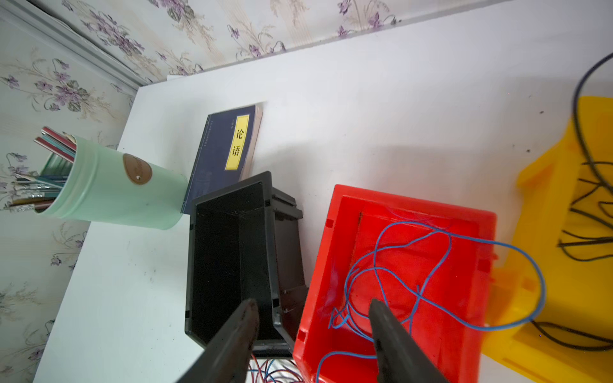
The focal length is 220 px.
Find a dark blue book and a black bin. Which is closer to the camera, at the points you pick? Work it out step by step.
Dark blue book: at (222, 164), depth ≈ 36.8 cm
Black bin: at (245, 258), depth ≈ 30.7 cm
Comparison: 30.7 < 36.8
Closer: black bin
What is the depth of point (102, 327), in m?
0.405
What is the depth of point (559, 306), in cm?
17.3
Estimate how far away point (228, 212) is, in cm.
30.7
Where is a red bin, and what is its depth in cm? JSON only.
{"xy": [416, 262], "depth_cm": 22.2}
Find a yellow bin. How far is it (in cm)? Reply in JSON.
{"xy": [548, 354], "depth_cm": 14.3}
